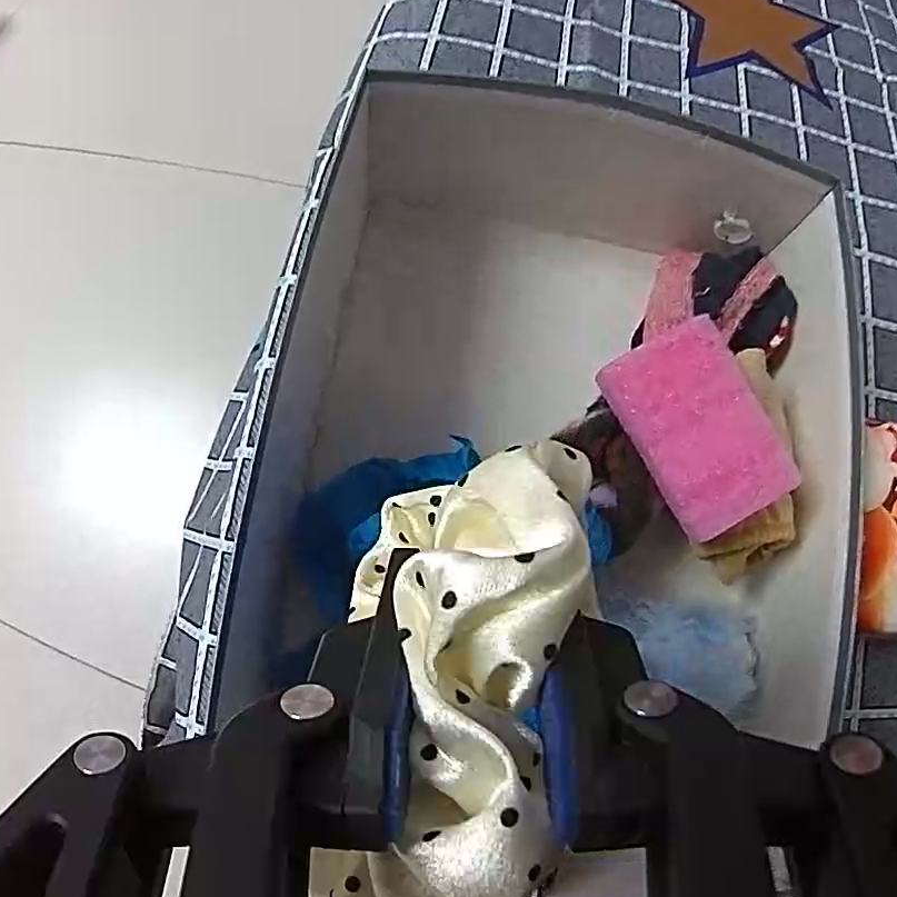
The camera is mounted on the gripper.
If this image were displayed normally, would the orange star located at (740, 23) show up on the left or right half? Answer: Right.
Would the pink sponge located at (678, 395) need a longer hook than the orange star to pull it in to the camera? Answer: No.
Hit the orange star sideways toward the nearest side edge of the frame. Which way is that, right or left? Answer: Right.
To look directly at the pink sponge, should a person facing the camera head-on turn left or right? Answer: Left.
